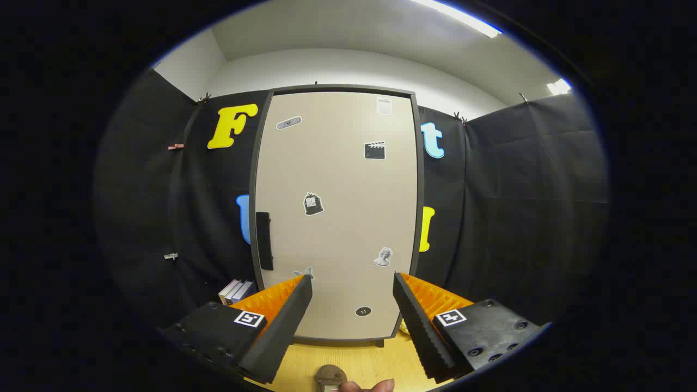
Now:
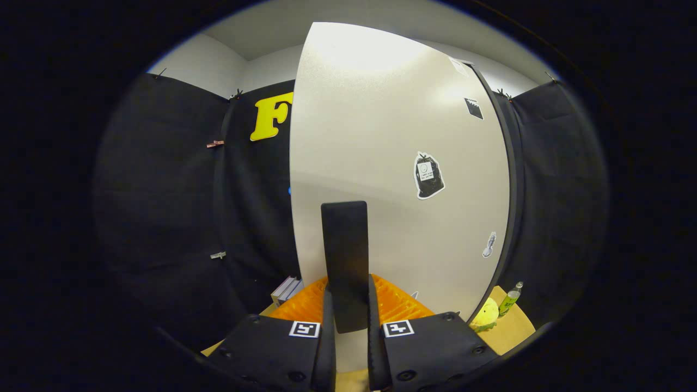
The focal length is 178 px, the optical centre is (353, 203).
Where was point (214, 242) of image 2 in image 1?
[167, 243]
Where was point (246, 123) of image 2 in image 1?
[207, 130]
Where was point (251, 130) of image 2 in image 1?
[210, 137]
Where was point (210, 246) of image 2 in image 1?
[163, 247]
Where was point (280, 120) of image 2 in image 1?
[236, 131]
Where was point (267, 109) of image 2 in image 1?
[227, 118]
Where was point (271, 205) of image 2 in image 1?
[219, 212]
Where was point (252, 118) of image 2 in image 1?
[212, 125]
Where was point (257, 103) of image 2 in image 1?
[220, 111]
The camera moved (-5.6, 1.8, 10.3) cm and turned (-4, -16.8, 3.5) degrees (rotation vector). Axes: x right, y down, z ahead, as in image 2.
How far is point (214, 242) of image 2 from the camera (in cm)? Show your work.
In image 1: (167, 243)
Lens distortion: too large to triangulate
Estimated depth ≈ 72.2 cm
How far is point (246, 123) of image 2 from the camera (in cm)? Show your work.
In image 1: (207, 130)
Lens distortion: too large to triangulate
Estimated depth ≈ 77.0 cm
